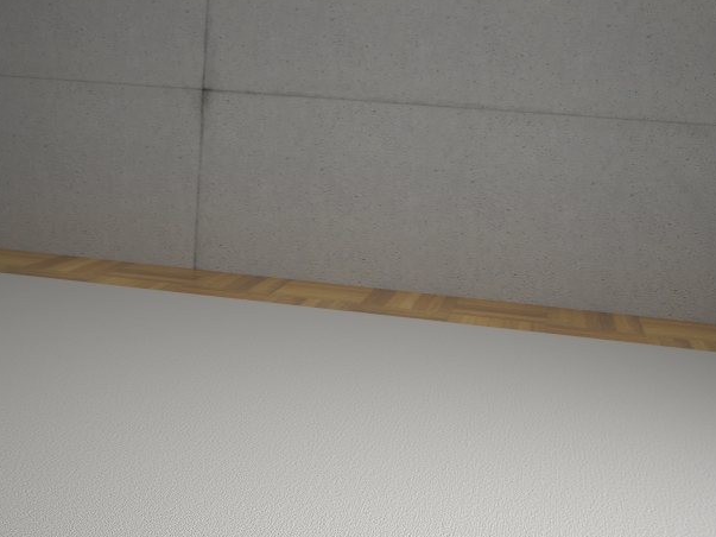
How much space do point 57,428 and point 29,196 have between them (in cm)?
343

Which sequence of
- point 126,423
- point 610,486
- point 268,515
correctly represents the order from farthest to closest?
point 126,423 → point 610,486 → point 268,515

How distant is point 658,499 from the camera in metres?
3.20

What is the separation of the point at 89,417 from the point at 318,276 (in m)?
2.82

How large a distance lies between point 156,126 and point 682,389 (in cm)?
345

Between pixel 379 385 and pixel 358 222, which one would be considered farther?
pixel 358 222

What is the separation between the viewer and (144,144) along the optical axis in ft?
20.8

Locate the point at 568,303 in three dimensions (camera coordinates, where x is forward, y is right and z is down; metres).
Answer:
(6.01, 1.19, 0.20)

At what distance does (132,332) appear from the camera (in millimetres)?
4742

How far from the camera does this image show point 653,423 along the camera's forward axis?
396 centimetres

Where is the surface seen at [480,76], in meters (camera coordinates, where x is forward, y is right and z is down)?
(5.90, 0.69, -1.08)

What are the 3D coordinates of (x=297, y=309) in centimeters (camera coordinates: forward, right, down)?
(547, -32, 21)

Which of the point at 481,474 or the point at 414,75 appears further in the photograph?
the point at 414,75

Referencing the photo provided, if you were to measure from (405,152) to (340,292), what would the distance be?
89 centimetres

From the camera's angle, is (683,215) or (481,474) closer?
(481,474)

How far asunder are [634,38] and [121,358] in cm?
328

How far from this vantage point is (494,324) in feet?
17.9

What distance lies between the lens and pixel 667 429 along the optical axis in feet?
12.8

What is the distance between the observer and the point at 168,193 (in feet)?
20.8

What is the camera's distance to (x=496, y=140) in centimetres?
594

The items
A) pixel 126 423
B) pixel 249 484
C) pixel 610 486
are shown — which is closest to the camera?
pixel 249 484

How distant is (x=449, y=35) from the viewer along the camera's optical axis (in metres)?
5.89

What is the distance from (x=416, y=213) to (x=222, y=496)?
333 centimetres
